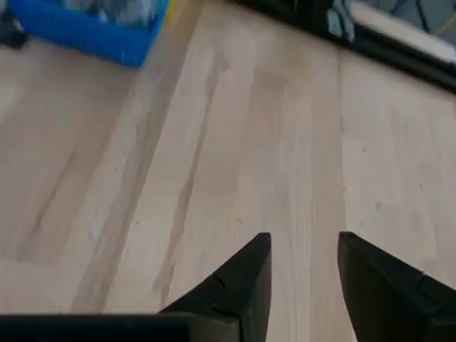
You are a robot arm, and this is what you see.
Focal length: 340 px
Q: Is the tool tip left of the blue bin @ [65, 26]?
A: No
Q: How deep is the blue bin relative to the fingertips, in the gripper's pointing direction? (Unit: millimetres)
A: 295
